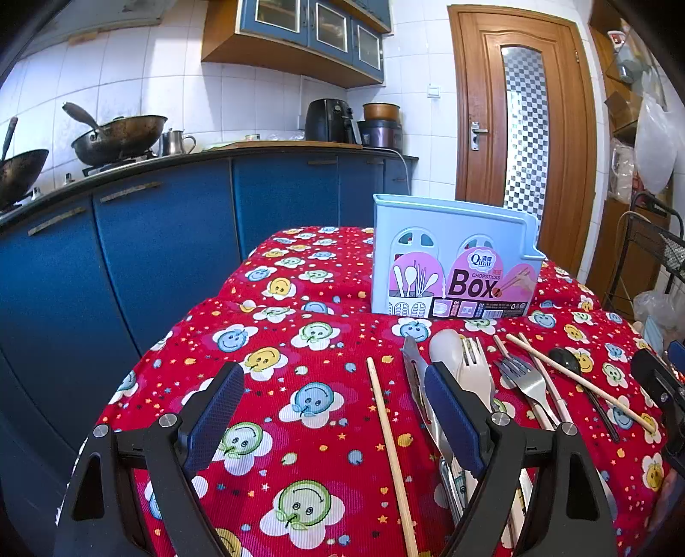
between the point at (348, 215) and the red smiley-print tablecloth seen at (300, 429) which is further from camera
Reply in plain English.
Between the point at (348, 215) and the red smiley-print tablecloth seen at (300, 429), the more distant from the lens is the point at (348, 215).
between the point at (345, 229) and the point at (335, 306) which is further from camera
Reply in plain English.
Between the point at (345, 229) and the point at (335, 306), the more distant from the lens is the point at (345, 229).
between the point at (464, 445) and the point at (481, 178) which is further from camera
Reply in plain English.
Between the point at (464, 445) and the point at (481, 178), the more distant from the lens is the point at (481, 178).
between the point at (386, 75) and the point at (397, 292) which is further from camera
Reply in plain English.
Between the point at (386, 75) and the point at (397, 292), the more distant from the lens is the point at (386, 75).
